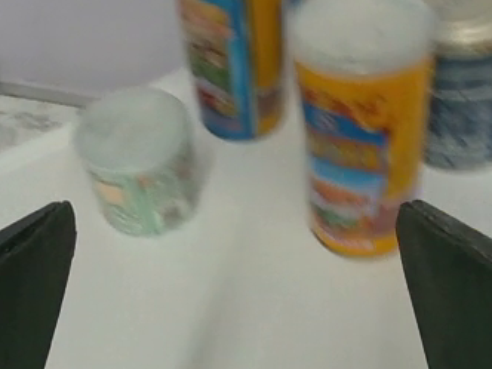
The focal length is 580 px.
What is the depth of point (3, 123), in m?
0.912
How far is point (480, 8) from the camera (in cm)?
30.2
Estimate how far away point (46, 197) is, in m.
0.391
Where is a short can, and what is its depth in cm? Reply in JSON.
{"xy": [138, 160], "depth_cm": 31.7}
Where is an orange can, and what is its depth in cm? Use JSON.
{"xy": [360, 122], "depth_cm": 26.1}
